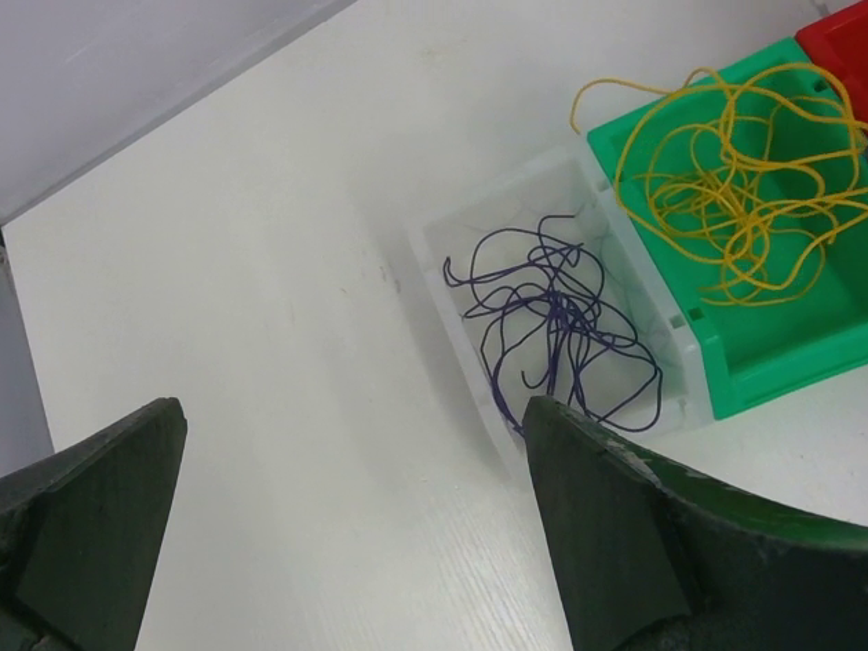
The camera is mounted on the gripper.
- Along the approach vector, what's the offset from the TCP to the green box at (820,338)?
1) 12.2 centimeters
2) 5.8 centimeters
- 1
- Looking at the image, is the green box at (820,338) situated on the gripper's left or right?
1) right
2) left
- 1
